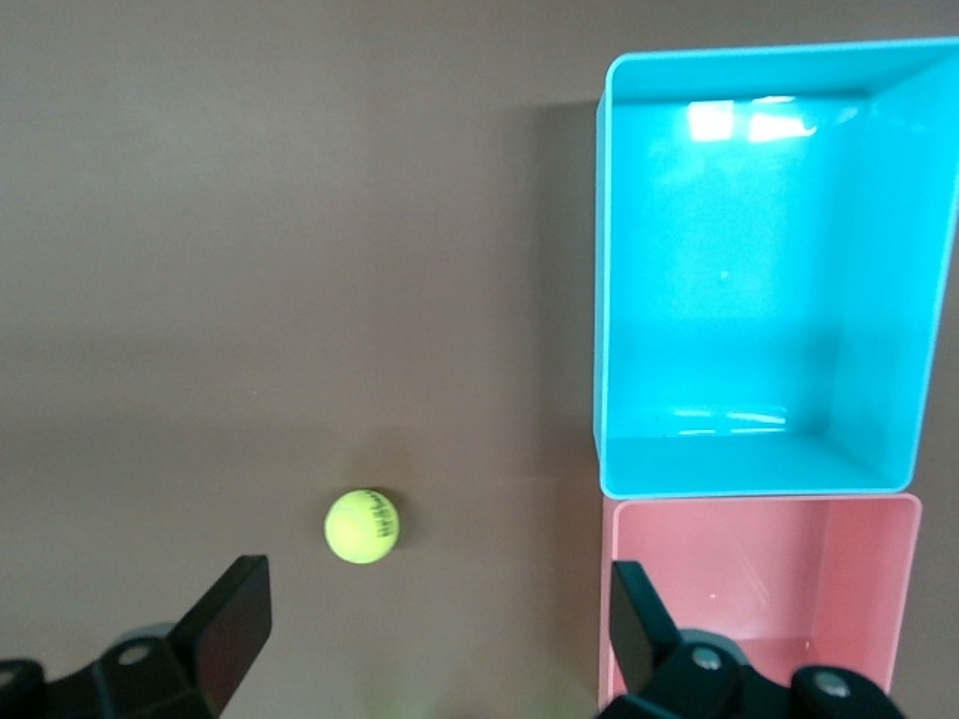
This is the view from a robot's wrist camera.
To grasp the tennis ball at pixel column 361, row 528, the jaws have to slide left.
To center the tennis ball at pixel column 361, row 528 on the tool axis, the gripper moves 0.095 meters left and 0.131 meters down.
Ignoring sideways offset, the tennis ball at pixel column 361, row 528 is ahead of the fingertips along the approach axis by 0.346 meters.
